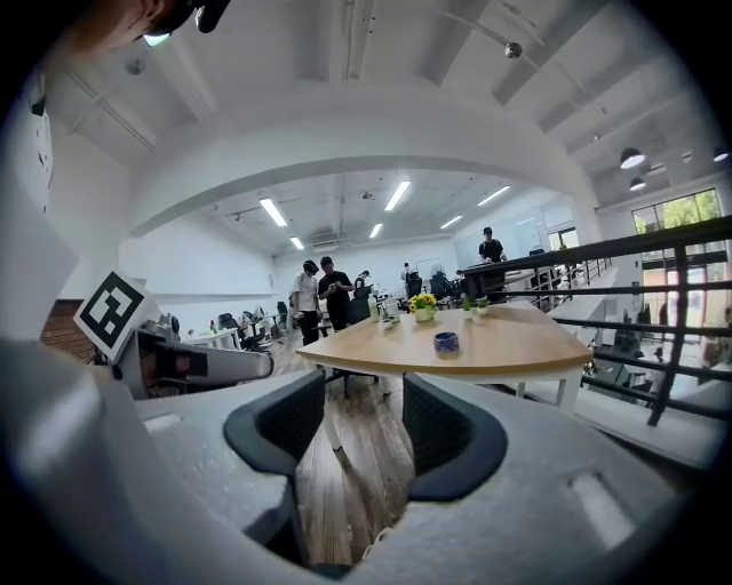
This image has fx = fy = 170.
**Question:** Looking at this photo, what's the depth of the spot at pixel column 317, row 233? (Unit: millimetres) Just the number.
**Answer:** 5697

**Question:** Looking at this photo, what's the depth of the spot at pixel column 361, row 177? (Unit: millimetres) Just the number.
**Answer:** 3387

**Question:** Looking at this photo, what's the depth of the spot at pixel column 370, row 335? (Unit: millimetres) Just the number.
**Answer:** 964

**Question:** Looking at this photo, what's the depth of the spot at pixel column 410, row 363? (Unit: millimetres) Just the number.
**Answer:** 530

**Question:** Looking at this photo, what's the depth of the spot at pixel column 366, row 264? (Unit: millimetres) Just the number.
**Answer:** 5693

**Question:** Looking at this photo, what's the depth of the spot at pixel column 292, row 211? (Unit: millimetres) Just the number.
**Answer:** 4113

